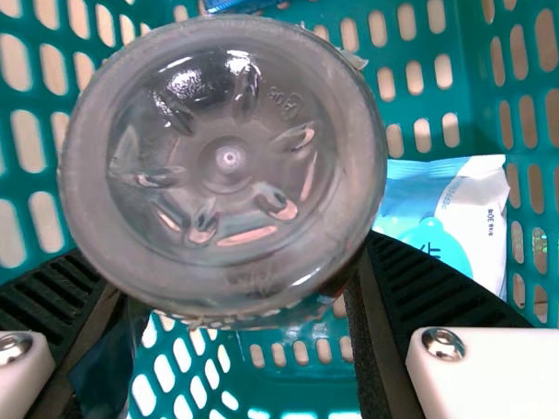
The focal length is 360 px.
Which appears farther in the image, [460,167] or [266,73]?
[460,167]

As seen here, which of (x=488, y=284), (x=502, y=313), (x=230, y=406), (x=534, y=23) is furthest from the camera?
(x=230, y=406)

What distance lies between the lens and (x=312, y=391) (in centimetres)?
27.3

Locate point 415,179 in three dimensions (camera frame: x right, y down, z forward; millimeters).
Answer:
(80, -18, 211)

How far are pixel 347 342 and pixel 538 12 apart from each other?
0.229 meters

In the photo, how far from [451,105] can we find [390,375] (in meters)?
0.211

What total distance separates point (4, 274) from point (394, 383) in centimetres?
13.5

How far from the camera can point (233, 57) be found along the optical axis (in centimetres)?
9.3

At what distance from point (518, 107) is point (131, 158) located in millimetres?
189

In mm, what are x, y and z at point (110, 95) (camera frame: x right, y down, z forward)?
(-43, -29, 90)

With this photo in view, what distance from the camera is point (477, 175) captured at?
8.02 inches

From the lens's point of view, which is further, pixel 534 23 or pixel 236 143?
pixel 534 23

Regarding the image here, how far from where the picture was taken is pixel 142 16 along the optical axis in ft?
0.740

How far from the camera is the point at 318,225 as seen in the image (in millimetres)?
84

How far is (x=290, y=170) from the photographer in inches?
3.48

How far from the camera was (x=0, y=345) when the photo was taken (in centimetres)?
6.4

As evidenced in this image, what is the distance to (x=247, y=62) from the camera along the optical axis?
0.306ft

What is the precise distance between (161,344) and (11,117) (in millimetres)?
136

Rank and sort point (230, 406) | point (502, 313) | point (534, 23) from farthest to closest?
point (230, 406) → point (534, 23) → point (502, 313)

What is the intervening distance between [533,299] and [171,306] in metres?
0.209

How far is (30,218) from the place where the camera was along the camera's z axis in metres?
0.139

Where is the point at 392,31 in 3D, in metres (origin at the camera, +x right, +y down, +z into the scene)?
(0.072, -0.114, 0.228)

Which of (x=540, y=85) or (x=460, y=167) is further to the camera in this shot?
(x=460, y=167)
